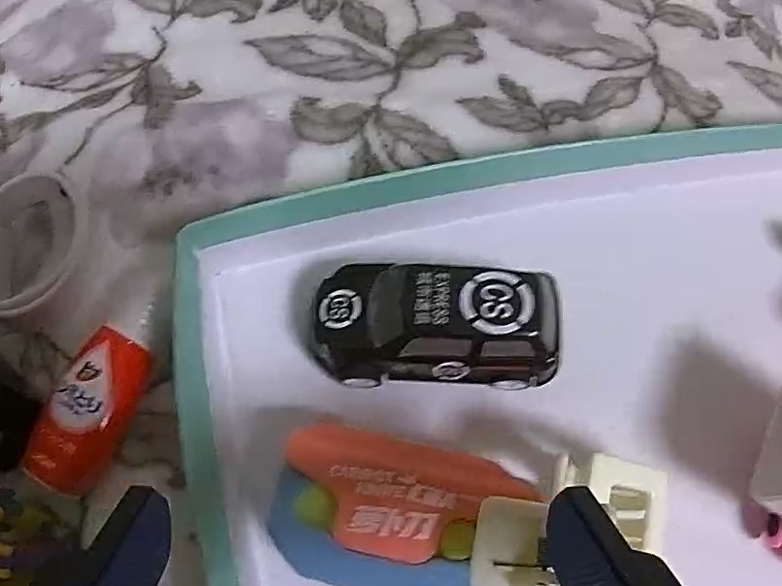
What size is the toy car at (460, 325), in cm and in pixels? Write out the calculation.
Actual size ~ 6.8 cm
Edges: (311, 324), (558, 327)
Size in the image = sqrt((558 - 311)**2 + (327 - 324)**2) = 247 px
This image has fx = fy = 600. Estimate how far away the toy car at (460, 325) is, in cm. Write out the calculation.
Distance from the camera = focal length * actual size / size in the image = 600 * 6.8 / 247 = 16.5 cm
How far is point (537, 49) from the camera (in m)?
0.215
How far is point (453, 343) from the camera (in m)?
0.153
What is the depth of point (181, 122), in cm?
20.7
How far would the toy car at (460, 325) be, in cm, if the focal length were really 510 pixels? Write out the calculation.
Distance from the camera = focal length * actual size / size in the image = 510 * 6.8 / 247 = 14.0 cm
